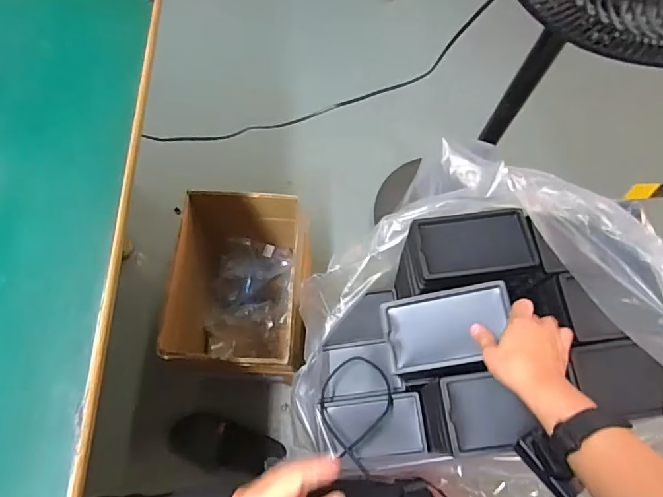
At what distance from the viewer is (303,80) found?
5.240 feet

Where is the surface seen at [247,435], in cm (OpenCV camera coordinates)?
(-17.9, 40.3, 104.2)

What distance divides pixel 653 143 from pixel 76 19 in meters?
1.93

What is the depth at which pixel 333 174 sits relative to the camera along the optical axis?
129.1 cm

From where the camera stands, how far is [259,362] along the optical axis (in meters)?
0.81

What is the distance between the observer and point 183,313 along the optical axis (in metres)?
0.92

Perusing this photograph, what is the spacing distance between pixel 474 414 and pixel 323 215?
796mm

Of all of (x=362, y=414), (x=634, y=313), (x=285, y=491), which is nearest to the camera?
(x=285, y=491)

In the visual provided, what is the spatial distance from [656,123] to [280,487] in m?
1.90

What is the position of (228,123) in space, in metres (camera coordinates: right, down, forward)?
(-0.346, -0.420, 1.604)

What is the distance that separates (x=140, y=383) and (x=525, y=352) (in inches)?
33.96

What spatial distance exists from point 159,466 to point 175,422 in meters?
0.09

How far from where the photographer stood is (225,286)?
1091 mm

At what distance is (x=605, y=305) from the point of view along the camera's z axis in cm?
58.2

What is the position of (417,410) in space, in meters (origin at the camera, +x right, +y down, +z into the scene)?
(0.132, 0.247, 0.735)

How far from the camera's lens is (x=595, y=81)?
5.364ft

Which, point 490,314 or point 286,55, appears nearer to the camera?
point 490,314

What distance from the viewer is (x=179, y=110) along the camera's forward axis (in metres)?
1.59

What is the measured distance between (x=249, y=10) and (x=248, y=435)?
1372 millimetres

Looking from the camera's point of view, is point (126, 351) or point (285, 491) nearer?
point (285, 491)

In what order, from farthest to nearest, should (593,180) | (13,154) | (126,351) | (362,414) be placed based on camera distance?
(593,180), (126,351), (362,414), (13,154)

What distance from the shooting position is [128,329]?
1.09 metres

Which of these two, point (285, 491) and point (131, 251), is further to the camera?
point (131, 251)
